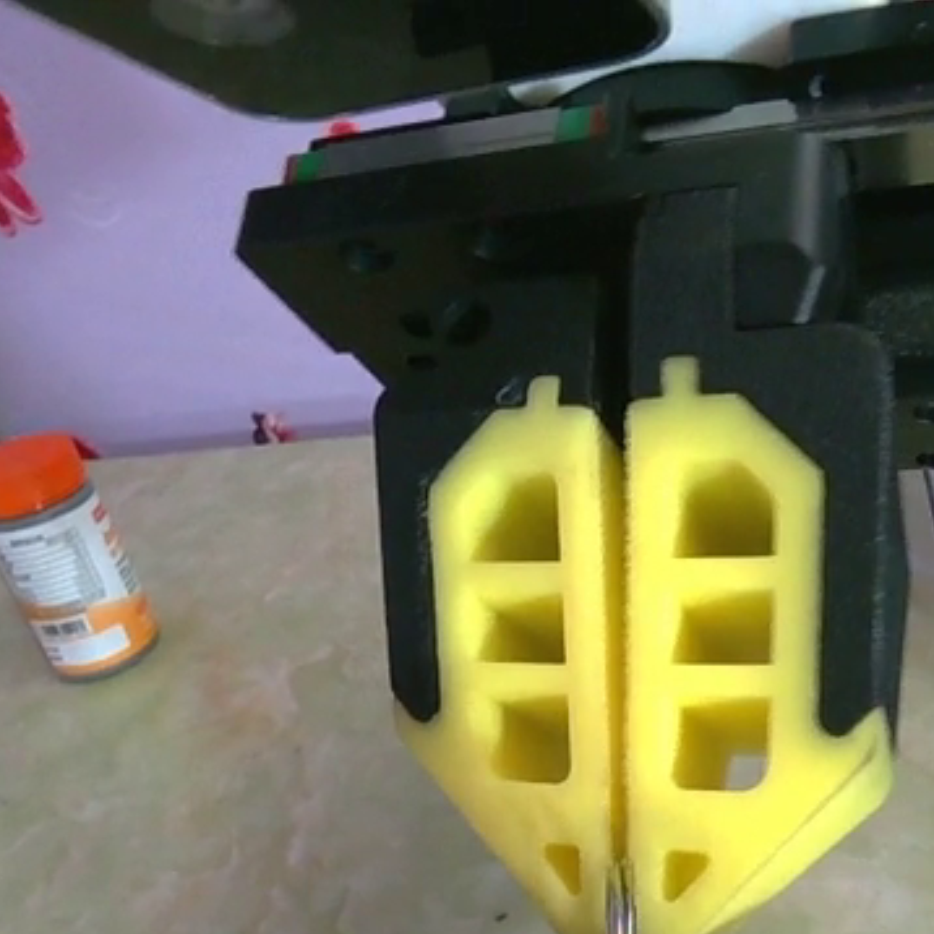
Does the width of the small orange-capped bottle fall short of 2 cm?
=> No.
Right or left: which way would the small orange-capped bottle need to move to be horizontally centred in the frame?
=> Right.
